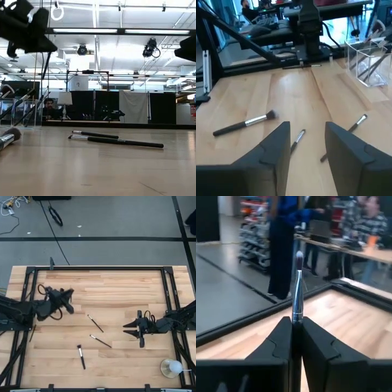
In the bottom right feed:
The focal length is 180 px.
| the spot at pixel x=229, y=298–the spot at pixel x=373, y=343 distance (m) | 2.06 |
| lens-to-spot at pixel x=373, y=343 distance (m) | 0.46 |
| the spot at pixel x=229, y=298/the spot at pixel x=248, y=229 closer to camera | spot at pixel x=229, y=298 |
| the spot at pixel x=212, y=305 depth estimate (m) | 2.04 |
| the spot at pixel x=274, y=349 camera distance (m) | 0.07 |
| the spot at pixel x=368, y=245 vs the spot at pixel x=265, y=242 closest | spot at pixel x=368, y=245 |
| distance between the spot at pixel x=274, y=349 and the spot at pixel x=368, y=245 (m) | 2.38 |
